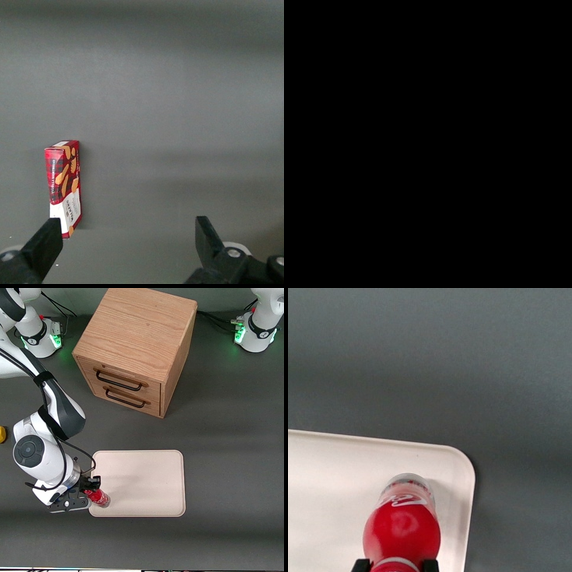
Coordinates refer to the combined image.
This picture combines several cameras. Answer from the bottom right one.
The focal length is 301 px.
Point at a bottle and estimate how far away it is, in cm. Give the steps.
Position in the image: (401, 528)
Opposite edges: (365, 555), (435, 557)
Size in the image = √((435 - 365)² + (557 - 555)²) = 70 px
True size ≈ 3.6 cm
Depth = focal length · true size / size in the image = 301 · 3.6 / 70 = 15.5 cm
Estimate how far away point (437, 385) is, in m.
0.325
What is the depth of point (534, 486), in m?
0.316
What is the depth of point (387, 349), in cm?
33.0
